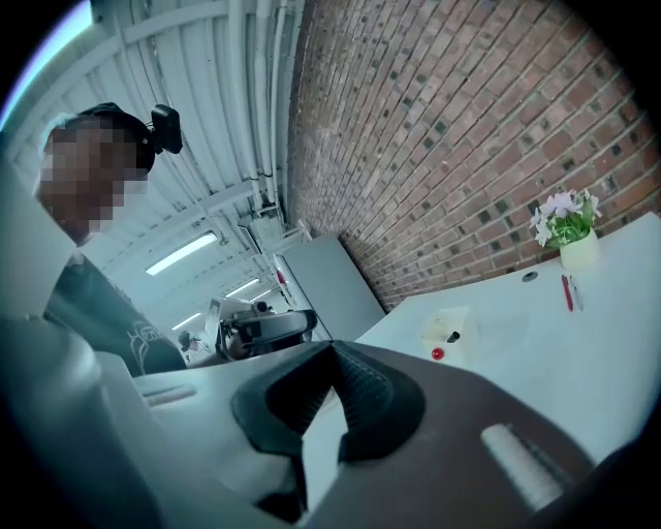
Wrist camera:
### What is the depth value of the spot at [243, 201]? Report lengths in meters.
2.23

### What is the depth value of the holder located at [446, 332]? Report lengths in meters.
0.32

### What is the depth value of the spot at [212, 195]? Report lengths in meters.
1.71

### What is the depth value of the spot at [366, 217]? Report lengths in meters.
1.01

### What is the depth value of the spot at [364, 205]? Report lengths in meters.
0.97

